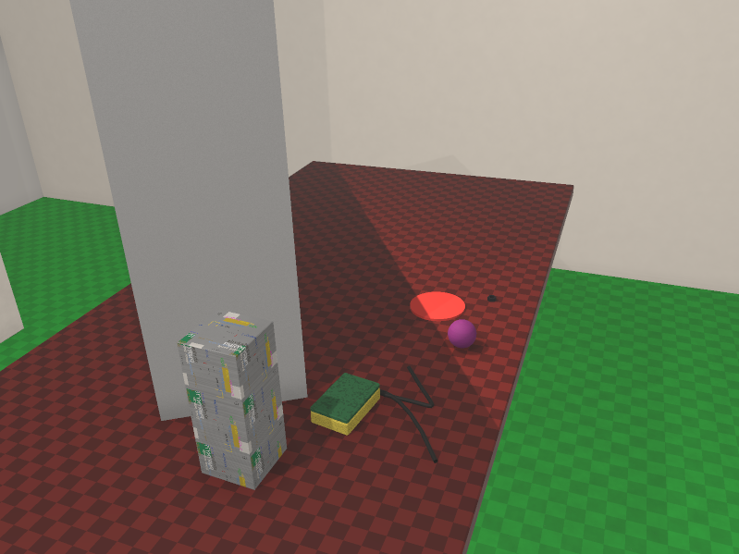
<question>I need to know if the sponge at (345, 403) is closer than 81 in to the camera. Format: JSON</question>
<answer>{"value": true}</answer>
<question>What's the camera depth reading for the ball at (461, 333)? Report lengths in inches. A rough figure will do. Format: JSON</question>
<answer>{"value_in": 38}</answer>
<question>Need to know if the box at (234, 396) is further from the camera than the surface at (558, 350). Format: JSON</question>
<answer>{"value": false}</answer>
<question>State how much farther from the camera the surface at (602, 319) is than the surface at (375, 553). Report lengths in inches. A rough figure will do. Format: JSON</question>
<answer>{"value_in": 84}</answer>
